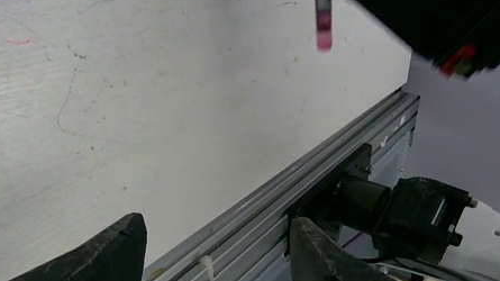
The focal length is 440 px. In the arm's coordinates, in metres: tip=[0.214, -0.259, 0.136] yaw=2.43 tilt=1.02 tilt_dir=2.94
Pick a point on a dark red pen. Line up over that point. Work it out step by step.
Dark red pen: pixel (324, 15)
Going straight down, the gripper lands at: (19, 147)
Gap right in the picture ≈ 0.143 m
Gap up in the picture ≈ 0.053 m
Picture right, in the arm's axes = (cos(yaw), sin(yaw)) = (cos(2.43), sin(2.43)) = (-0.757, 0.653)
Picture up, in the arm's axes = (-sin(yaw), cos(yaw)) = (-0.653, -0.757)
Move = gap right × picture right + gap up × picture up = 0.143 × (-0.757, 0.653) + 0.053 × (-0.653, -0.757) = (-0.143, 0.053) m
New position = tip + move = (0.214, -0.259) + (-0.143, 0.053) = (0.071, -0.206) m
Distance to move = √((-0.143)² + 0.053²) = 0.153 m
Lined up to begin with (within 0.02 m)? 0.153 ≥ 0.02, so no
